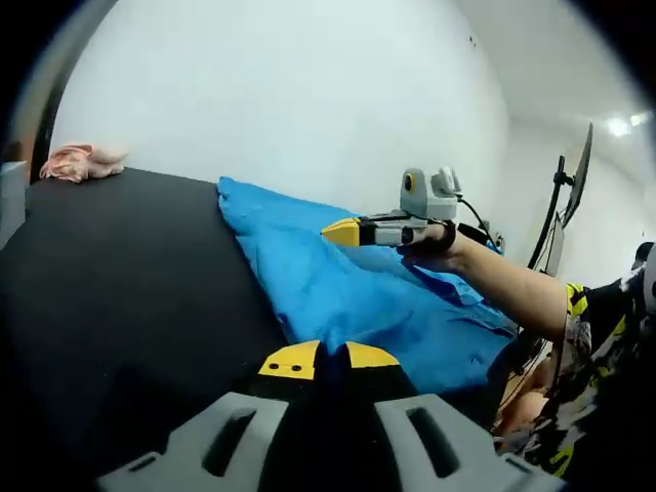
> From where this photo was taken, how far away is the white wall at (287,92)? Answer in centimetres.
51.1cm.
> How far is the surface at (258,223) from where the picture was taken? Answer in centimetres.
27.8cm.
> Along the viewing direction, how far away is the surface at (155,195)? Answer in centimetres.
26.4cm.
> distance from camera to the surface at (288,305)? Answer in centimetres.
14.7cm.
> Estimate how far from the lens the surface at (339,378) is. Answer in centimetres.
9.7cm.
